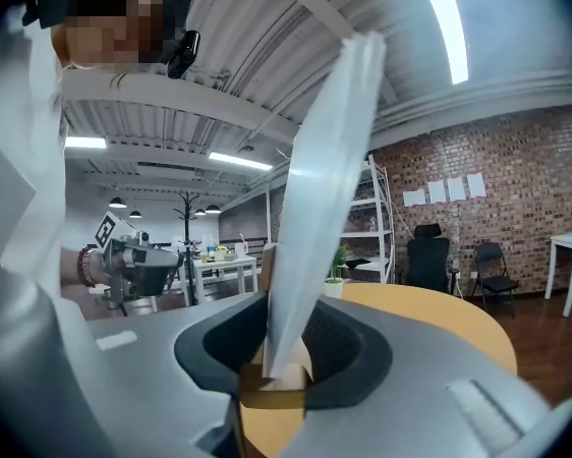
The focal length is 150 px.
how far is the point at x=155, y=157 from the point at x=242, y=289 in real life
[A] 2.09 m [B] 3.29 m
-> B
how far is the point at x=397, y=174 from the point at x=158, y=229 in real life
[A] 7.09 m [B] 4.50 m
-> A
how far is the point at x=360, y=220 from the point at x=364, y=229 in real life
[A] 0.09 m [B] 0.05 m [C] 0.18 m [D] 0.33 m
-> C
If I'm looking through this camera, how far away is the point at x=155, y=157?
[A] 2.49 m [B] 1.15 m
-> A
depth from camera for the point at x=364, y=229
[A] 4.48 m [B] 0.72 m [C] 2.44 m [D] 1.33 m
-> C
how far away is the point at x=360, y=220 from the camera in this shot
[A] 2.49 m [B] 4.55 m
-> A
